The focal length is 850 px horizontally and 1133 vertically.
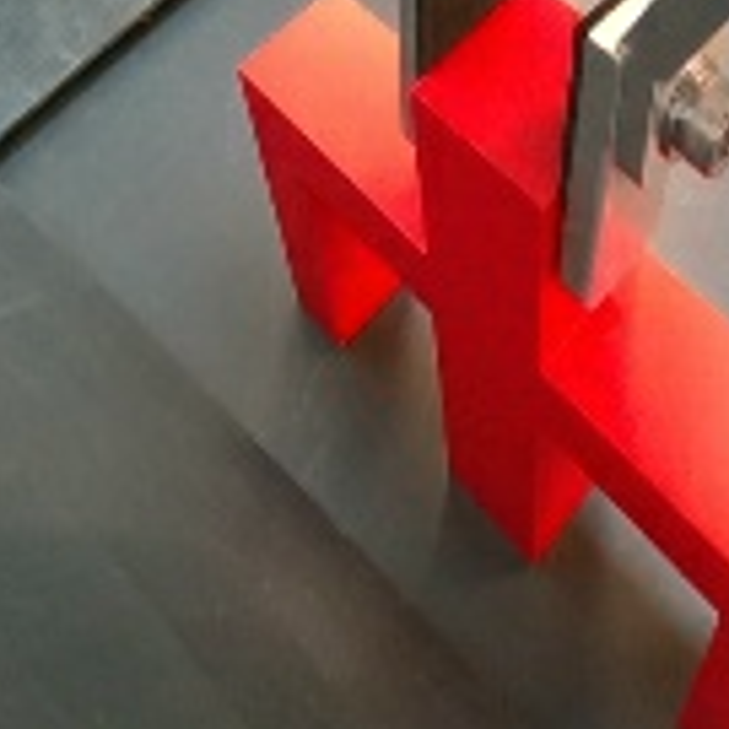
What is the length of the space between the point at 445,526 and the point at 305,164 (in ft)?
0.250

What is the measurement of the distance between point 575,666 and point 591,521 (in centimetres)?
2.9

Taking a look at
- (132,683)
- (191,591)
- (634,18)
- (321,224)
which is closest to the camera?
(634,18)

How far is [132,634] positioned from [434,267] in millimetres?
75

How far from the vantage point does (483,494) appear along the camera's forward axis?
0.694 feet

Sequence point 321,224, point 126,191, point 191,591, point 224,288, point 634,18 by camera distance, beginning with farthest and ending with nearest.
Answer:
point 126,191, point 224,288, point 321,224, point 191,591, point 634,18

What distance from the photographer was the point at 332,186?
0.193 metres

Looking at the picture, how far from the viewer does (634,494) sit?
15.1 cm

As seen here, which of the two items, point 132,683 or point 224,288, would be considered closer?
point 132,683

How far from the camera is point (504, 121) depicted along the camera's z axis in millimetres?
137

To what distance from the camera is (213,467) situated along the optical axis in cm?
20.7

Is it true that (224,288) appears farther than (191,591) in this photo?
Yes

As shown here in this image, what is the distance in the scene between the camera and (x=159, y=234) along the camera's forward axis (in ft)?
0.897

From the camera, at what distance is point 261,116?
207mm

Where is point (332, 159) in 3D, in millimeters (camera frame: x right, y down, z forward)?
(-7, -34, 187)

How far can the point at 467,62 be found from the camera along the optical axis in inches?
5.64

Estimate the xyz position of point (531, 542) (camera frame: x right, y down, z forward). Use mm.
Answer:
(40, 32, 201)

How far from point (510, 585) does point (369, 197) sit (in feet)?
0.263

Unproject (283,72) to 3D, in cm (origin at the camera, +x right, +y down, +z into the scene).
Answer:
(-1.8, -5.1, 20.0)

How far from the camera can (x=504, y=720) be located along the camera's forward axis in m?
0.184

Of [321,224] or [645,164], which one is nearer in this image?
[645,164]

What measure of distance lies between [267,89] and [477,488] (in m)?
0.089

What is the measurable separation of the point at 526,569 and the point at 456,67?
10.3cm
